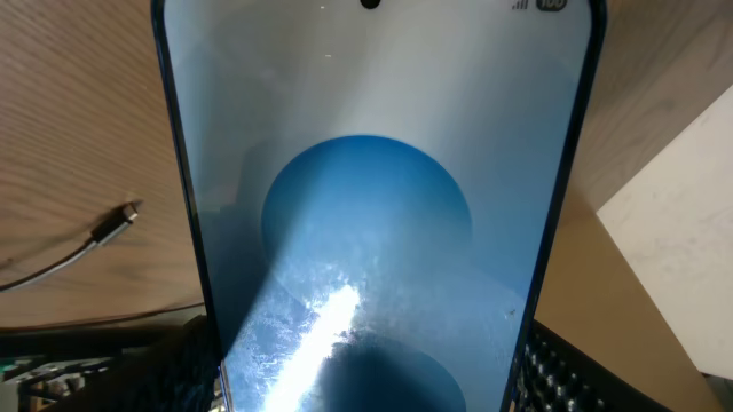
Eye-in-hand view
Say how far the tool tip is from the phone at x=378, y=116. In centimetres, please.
5.7
